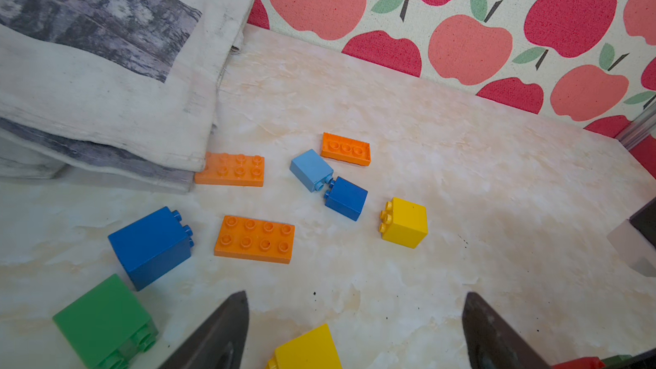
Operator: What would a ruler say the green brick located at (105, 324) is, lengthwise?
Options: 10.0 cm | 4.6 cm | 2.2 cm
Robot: 4.6 cm
